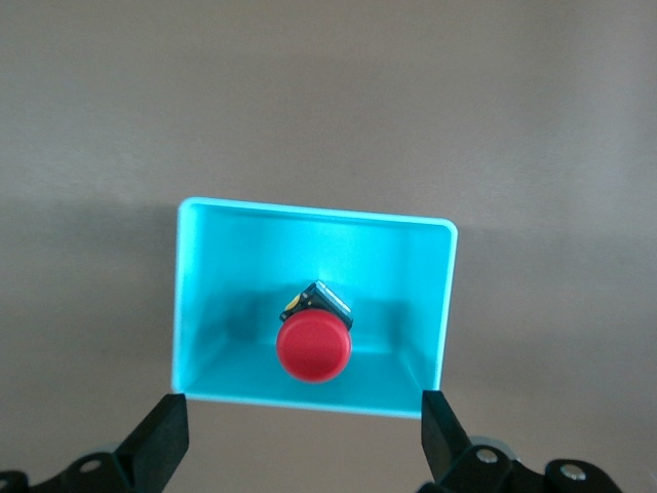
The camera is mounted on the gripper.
Given the surface at [243, 220] and the surface at [450, 266], return the one farther from the camera. -> The surface at [243, 220].
Taking 0.1 m as the threshold, is the blue bin located at [200, 309] beyond it from the camera? -> Yep.
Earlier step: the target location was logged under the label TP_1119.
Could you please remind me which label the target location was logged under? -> The target location was logged under the label TP_1119.
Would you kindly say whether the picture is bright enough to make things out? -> Yes, bright enough to see clearly.
Distance of the surface at [543, 330] from the lens? -> 0.281 m.
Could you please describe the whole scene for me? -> A light blue rectangular bin sits on a plain greyish-brown surface, seen from above. Inside it is an object with a round red top and a dark part with a shiny piece behind it. Two black gripper fingers reach in from the bottom edge of the photo.
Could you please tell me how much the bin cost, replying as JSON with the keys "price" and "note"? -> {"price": null, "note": "The photo doesn't show what the bin cost, so I can't tell."}
